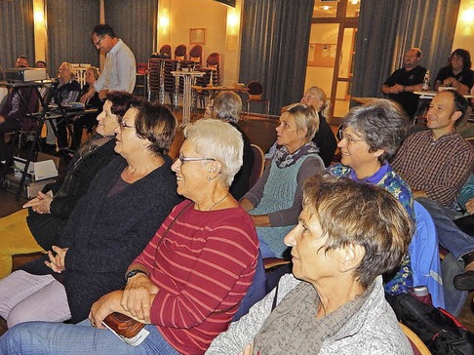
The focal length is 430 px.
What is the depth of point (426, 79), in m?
6.184
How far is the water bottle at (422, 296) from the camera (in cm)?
168.2
